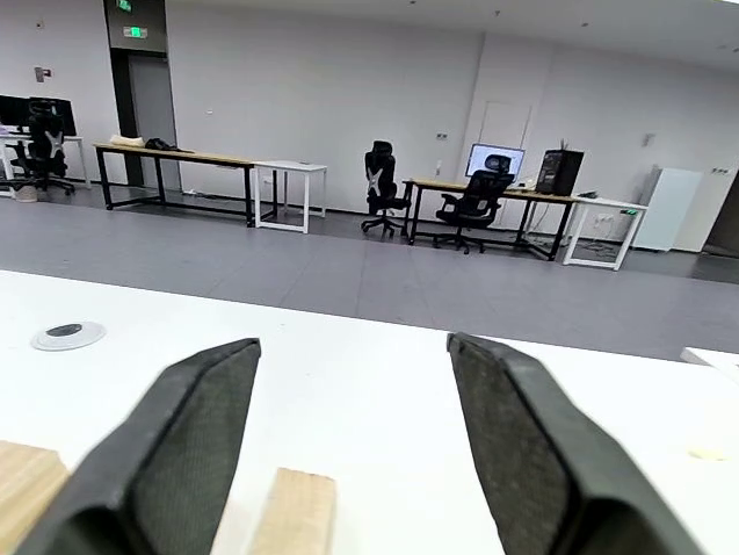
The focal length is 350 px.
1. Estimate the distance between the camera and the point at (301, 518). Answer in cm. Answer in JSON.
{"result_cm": 16.3}
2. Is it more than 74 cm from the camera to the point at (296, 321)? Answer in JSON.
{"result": false}
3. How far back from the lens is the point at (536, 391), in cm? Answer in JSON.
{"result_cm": 6.3}
